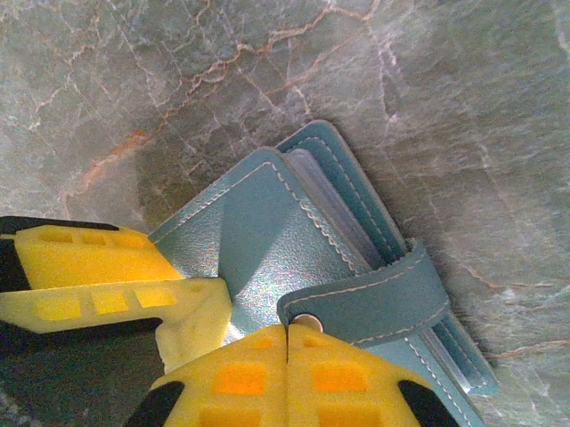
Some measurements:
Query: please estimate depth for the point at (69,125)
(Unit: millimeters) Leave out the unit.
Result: 134
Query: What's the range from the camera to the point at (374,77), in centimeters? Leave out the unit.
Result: 8
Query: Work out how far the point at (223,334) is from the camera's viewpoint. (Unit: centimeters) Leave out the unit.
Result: 11
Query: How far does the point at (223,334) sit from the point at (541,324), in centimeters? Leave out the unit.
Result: 9
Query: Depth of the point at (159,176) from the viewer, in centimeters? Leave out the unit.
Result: 13
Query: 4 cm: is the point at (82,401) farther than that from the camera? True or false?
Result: True.
